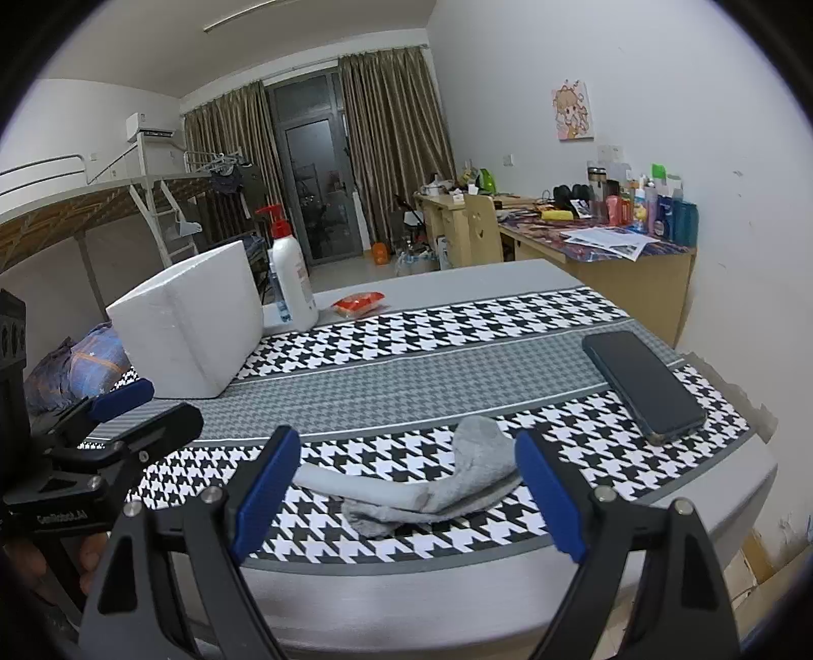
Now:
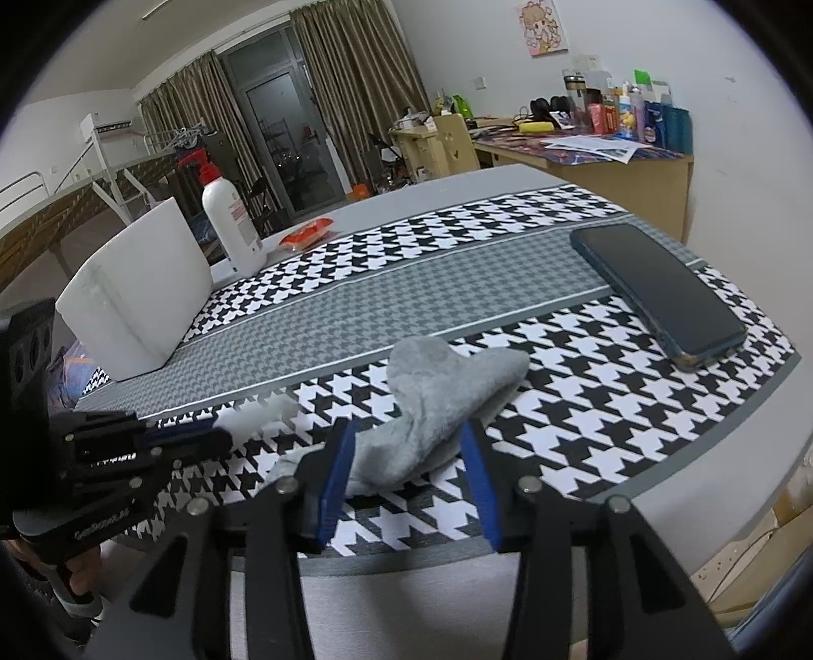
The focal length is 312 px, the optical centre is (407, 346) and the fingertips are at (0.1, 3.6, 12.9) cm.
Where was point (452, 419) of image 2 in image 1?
[487, 476]
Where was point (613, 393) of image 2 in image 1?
[602, 458]
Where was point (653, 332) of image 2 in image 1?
[634, 418]
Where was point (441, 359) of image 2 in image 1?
[492, 436]
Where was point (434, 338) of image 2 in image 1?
[486, 415]
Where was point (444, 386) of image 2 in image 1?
[488, 453]
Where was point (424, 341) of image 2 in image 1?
[483, 420]
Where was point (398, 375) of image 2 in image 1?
[460, 439]
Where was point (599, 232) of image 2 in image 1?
[604, 339]
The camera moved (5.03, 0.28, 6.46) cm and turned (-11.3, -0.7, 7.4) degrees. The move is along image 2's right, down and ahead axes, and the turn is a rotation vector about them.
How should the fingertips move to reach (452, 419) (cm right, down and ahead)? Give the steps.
Same point in image 1: (487, 476)
Lens distortion: too large to triangulate
Depth ≈ 12.6 cm
Right of the camera = (x − centre x) × depth / focal length = (452 − 407) × 12.6 / 312 = 1.8 cm
Down from the camera = (y − centre y) × depth / focal length = (419 − 346) × 12.6 / 312 = 2.9 cm
From the fingertips = (right, down, depth) − fingertips = (1.8, 2.9, 12.6) − (0.1, 3.6, 12.9) = (1.7, -0.7, -0.3) cm
Between the fingers? yes
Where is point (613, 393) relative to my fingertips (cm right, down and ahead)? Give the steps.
Same point in image 1: (602, 458)
Lens distortion: too large to triangulate
Depth ≈ 12.1 cm
Right of the camera ≈ 9.6 cm
Down from the camera ≈ 2.2 cm
From the fingertips = (right, down, depth) − fingertips = (9.6, 2.2, 12.1) − (0.1, 3.6, 12.9) = (9.5, -1.4, -0.8) cm
Between the fingers? no
